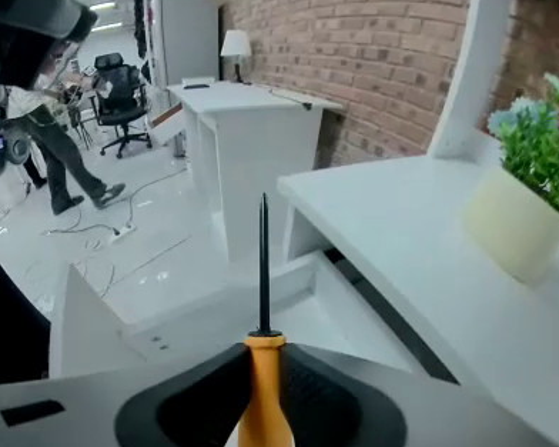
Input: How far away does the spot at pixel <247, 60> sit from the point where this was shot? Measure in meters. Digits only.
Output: 1.44
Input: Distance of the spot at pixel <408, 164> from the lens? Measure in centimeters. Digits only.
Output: 33
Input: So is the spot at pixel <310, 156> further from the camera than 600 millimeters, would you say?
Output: yep
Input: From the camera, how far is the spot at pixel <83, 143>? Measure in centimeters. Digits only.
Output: 258
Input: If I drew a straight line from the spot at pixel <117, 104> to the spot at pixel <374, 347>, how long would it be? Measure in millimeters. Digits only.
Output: 3275
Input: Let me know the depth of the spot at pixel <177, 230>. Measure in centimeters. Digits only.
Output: 127
